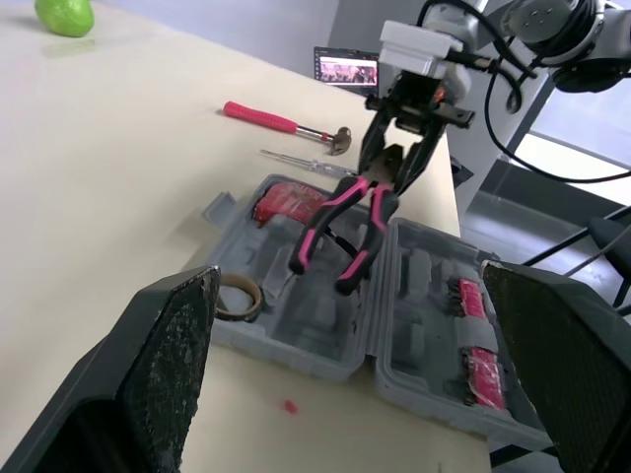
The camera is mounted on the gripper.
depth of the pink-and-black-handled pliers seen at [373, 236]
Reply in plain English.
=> The estimated depth of the pink-and-black-handled pliers seen at [373, 236] from the camera is 10.8 in.
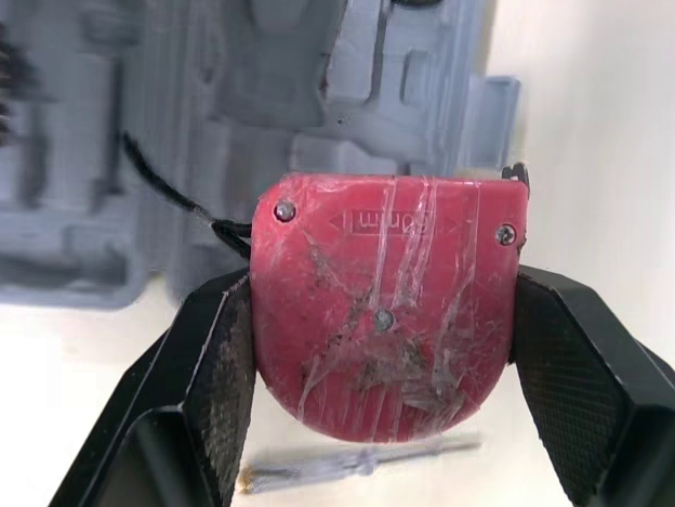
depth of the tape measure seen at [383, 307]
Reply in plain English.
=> The estimated depth of the tape measure seen at [383, 307] from the camera is 3.4 in.
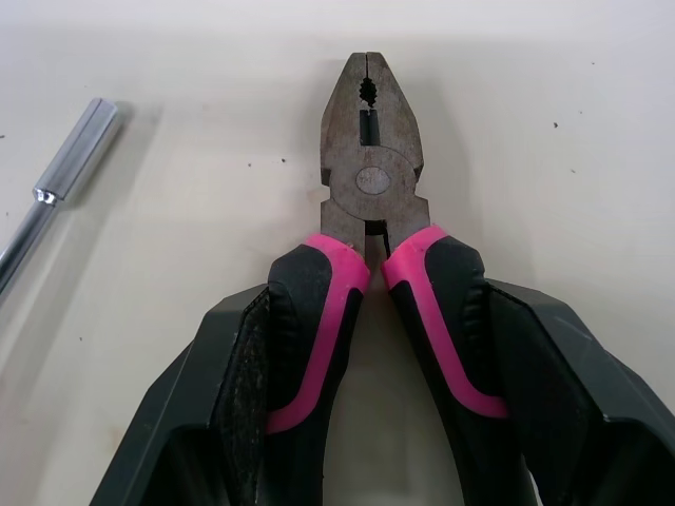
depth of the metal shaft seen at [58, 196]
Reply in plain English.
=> The estimated depth of the metal shaft seen at [58, 196] from the camera is 4.4 in.
